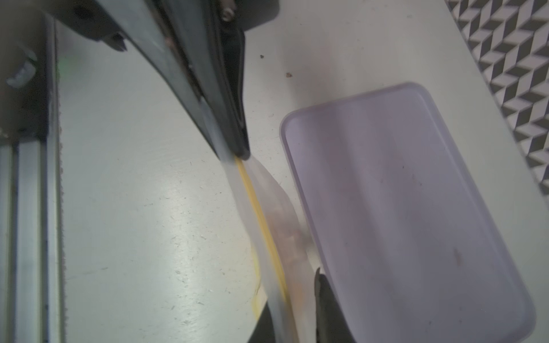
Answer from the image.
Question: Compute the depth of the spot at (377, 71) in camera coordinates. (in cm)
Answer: From the viewpoint of this photo, the spot at (377, 71) is 36.7 cm away.

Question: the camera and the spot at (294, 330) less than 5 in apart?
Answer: yes

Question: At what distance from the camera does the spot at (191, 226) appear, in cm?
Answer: Looking through the camera, the spot at (191, 226) is about 25.4 cm away.

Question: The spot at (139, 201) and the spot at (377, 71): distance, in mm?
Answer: In the real scene, the spot at (139, 201) and the spot at (377, 71) are separated by 446 mm, point to point.

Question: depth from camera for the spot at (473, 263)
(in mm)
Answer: In this image, the depth of the spot at (473, 263) is roughly 292 mm.

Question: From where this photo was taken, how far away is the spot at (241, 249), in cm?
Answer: Seen from the camera, the spot at (241, 249) lies at a depth of 25.4 cm.

